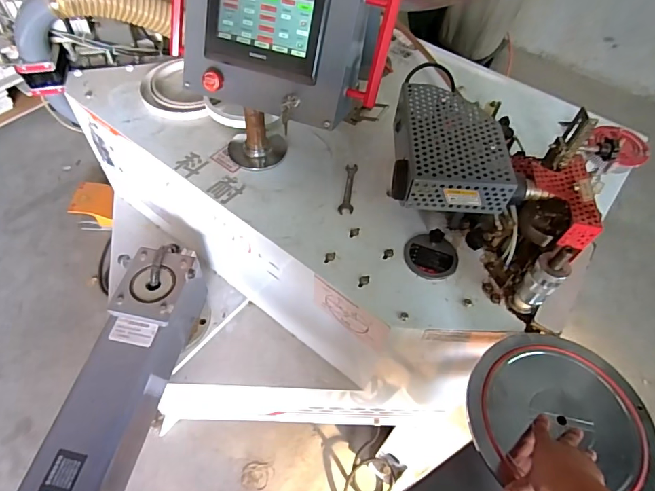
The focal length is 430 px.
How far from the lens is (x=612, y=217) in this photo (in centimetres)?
223.7

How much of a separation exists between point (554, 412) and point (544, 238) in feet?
0.987

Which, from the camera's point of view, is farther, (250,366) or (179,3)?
(250,366)

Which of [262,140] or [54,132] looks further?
[54,132]

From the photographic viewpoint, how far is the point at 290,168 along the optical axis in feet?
3.301

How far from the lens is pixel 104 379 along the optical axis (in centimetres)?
90.2

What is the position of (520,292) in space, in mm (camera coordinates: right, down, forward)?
(353, 86, 800)

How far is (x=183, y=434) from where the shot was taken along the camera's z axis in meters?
1.451

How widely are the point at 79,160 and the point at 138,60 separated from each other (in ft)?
3.554

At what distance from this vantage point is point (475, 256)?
894mm

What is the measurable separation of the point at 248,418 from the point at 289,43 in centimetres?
125.8

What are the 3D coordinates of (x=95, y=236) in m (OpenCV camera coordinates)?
(-1.078, -0.041, 1.959)

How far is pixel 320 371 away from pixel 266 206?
1.551ft

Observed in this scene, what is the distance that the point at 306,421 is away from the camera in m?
1.492

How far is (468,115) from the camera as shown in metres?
0.801

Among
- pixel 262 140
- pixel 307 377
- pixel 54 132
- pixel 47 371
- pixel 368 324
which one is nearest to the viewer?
pixel 368 324

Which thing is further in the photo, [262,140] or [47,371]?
[47,371]

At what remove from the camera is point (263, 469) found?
142.1 cm

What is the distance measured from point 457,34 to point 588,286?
1.621 m

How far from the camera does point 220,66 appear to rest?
69.4 centimetres

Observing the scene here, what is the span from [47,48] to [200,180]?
566mm

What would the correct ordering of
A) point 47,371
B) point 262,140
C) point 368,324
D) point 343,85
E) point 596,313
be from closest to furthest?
point 343,85
point 368,324
point 262,140
point 47,371
point 596,313

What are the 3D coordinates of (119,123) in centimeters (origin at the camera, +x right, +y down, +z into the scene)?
(-52.3, -30.8, 106.6)
